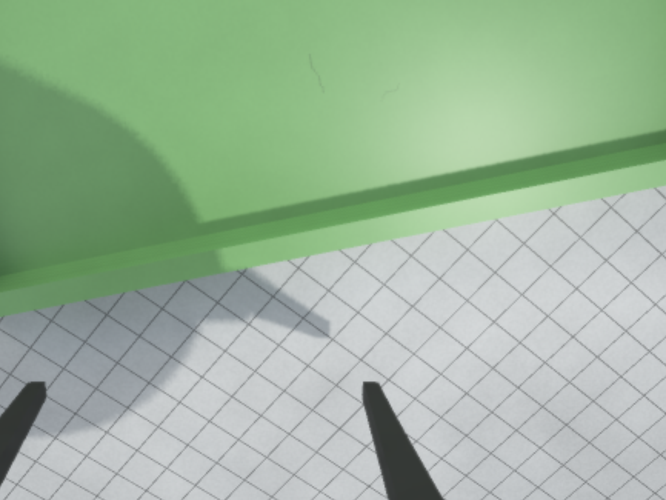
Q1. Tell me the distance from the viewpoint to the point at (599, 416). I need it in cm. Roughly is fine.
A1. Roughly 16 cm from the viewpoint.

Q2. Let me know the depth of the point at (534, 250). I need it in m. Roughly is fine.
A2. Around 0.15 m.

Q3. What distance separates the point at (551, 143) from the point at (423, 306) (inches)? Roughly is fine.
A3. I get 2 in.

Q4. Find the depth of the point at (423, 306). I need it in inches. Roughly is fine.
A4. 6 in.

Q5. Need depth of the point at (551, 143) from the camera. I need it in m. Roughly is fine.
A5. Somewhere near 0.13 m.

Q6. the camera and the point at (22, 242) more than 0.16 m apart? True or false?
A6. False

